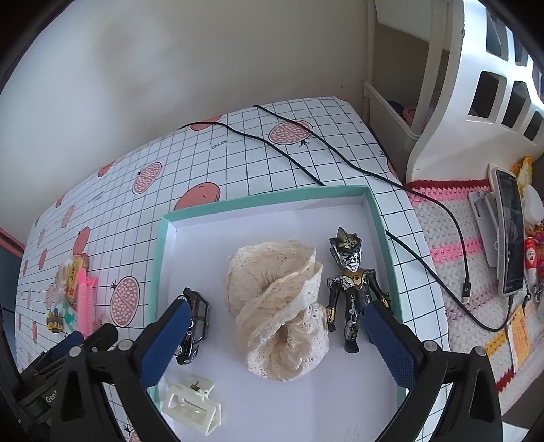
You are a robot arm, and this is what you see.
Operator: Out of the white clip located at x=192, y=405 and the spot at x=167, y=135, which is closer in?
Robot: the white clip located at x=192, y=405
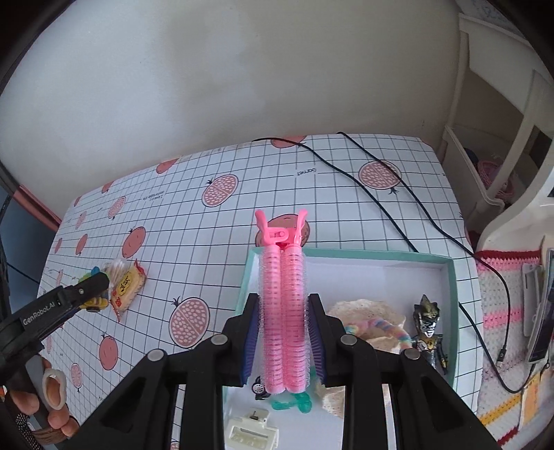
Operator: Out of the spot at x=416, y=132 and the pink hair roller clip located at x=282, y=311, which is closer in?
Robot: the pink hair roller clip located at x=282, y=311
